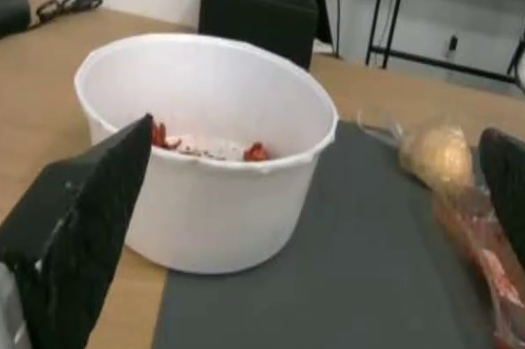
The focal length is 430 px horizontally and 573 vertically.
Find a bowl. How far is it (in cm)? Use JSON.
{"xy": [210, 214], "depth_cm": 31.9}
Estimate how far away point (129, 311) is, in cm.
31.5
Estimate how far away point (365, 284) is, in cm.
38.4
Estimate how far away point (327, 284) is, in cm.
37.5
